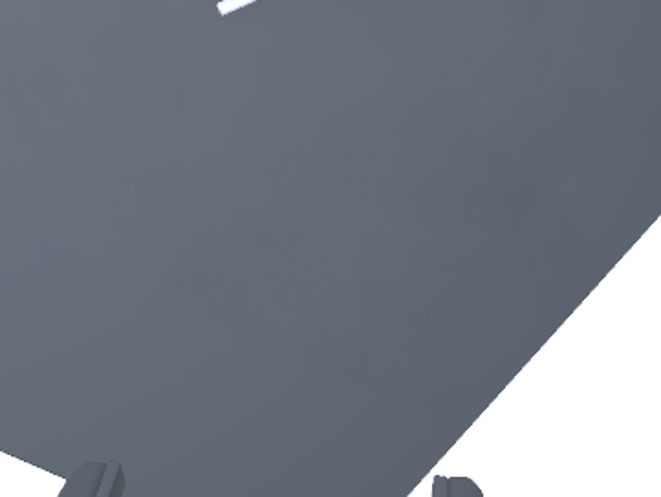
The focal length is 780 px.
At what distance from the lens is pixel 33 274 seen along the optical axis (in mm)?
295

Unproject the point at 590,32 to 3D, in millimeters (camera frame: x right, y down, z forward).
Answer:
(115, -96, 339)

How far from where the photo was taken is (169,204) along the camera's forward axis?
0.302 metres

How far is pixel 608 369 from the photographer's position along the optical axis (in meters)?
1.499

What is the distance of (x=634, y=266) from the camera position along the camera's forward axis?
1.412 m

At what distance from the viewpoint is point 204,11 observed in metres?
0.278

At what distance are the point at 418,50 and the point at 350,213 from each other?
7.3 centimetres

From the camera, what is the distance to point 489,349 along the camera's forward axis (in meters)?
0.393

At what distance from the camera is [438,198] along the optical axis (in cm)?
34.6

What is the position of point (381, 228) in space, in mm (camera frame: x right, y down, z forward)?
(23, -9, 341)

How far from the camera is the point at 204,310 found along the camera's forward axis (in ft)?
1.071

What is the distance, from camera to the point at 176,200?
303mm

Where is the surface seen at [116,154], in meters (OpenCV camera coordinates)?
(-0.078, -0.034, 0.288)
